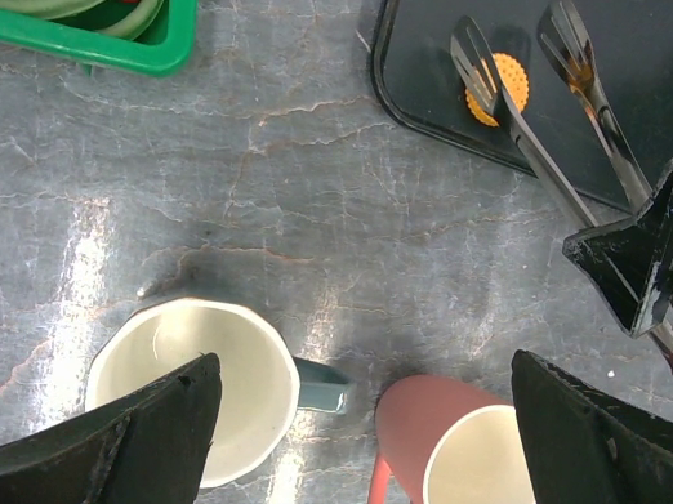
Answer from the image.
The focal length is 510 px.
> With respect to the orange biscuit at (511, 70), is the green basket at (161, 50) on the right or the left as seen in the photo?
left
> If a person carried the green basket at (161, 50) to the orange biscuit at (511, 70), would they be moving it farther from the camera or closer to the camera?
farther
